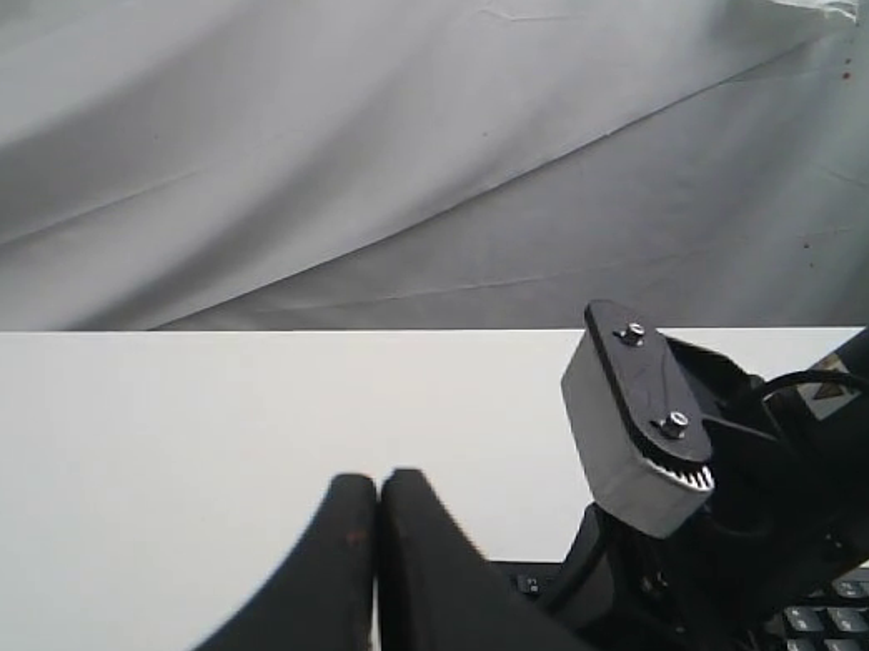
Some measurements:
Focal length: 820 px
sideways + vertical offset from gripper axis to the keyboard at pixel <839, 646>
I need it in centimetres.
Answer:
right: 19 / down: 16
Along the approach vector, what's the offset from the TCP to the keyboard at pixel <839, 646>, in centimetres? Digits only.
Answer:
18
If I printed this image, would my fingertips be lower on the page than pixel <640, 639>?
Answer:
no
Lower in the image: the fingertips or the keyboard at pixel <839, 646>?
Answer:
the keyboard at pixel <839, 646>
